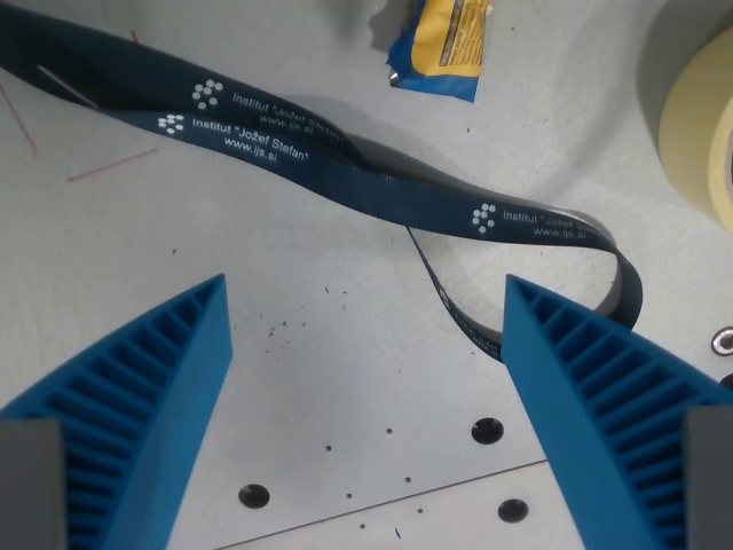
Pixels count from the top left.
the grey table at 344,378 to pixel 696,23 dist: 0.240 m.
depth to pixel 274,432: 0.392 m.
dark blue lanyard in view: 1.
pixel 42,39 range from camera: 0.295 m.
